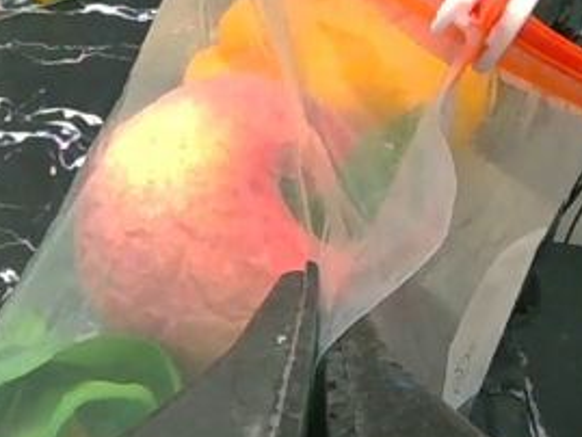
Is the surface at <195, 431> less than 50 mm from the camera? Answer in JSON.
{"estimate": false}

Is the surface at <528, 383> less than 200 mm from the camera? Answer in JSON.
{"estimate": false}

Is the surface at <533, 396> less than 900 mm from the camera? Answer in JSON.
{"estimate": true}

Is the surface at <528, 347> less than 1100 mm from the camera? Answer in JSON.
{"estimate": true}

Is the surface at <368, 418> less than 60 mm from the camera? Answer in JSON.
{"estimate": false}

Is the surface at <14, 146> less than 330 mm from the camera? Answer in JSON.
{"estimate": false}

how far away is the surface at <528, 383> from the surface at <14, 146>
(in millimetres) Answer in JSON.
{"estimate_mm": 283}

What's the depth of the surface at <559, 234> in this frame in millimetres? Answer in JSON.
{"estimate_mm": 509}

